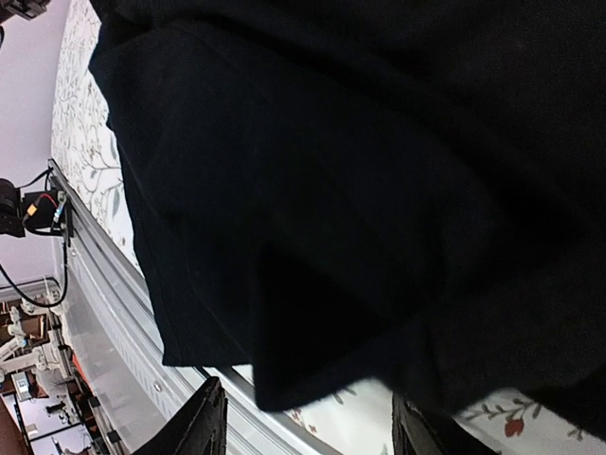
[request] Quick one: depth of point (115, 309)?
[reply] I'd say 10.8 inches.
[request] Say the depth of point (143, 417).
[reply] Depth: 11.8 inches.
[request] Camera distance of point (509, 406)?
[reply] 2.8 inches from the camera.
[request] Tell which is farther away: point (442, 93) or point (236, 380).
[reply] Point (236, 380) is further.
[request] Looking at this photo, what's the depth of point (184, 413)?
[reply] About 2.7 inches from the camera.
